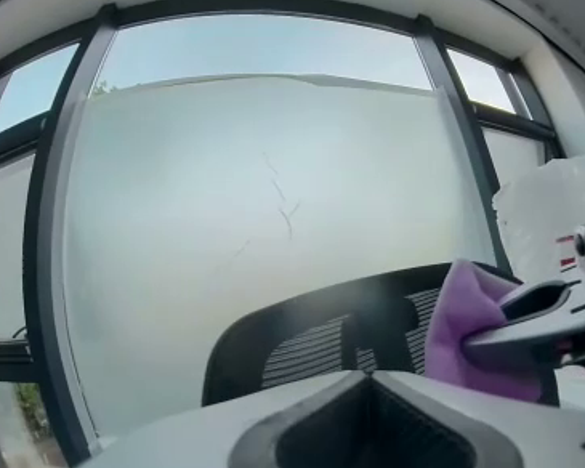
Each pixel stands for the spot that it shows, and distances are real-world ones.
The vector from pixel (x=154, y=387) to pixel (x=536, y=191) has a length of 1155 mm.
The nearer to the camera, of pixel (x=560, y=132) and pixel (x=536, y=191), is pixel (x=536, y=191).
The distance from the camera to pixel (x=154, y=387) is 680 mm.
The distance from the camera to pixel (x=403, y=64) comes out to 1033 mm.
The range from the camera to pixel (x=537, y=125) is 946 mm.
